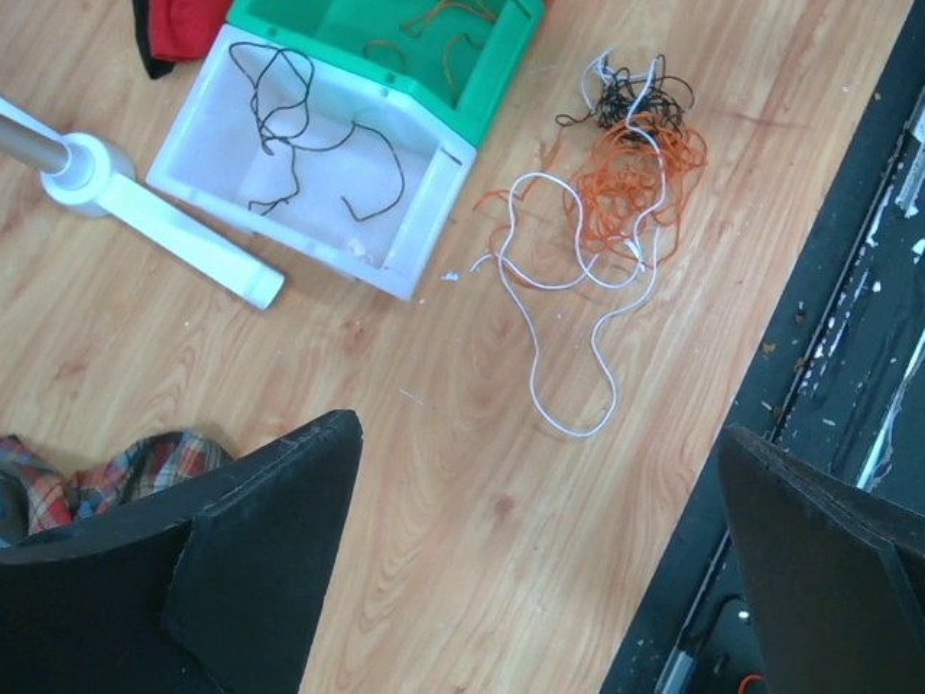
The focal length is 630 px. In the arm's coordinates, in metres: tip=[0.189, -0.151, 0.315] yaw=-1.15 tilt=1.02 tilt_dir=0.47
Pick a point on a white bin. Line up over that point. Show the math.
White bin: pixel (214, 169)
Going straight down, the gripper lands at: (574, 438)
Offset right in the picture ≈ -0.256 m
Offset up in the picture ≈ 0.184 m
Picture right, in the arm's axes = (cos(yaw), sin(yaw)) = (cos(-1.15), sin(-1.15)) = (0.408, -0.913)
Picture up, in the arm's axes = (-sin(yaw), cos(yaw)) = (0.913, 0.408)
Move = offset right · picture right + offset up · picture up = -0.256 · (0.408, -0.913) + 0.184 · (0.913, 0.408) = (0.064, 0.309) m
Goal = tip + move = (0.189, -0.151) + (0.064, 0.309) = (0.253, 0.158) m
Distance to move = √(0.064² + 0.309²) = 0.316 m
Lined up before the move (within 0.02 m)? 0.316 ≥ 0.02, so no
